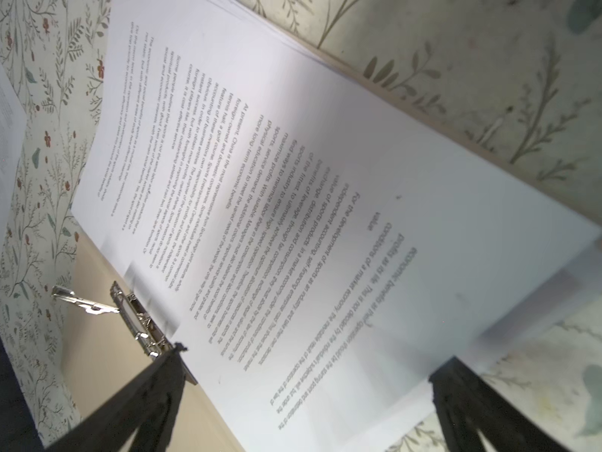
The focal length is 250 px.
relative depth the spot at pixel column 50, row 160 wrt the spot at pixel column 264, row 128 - 0.159 m
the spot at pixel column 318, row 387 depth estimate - 0.148 m
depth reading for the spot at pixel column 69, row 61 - 0.246 m
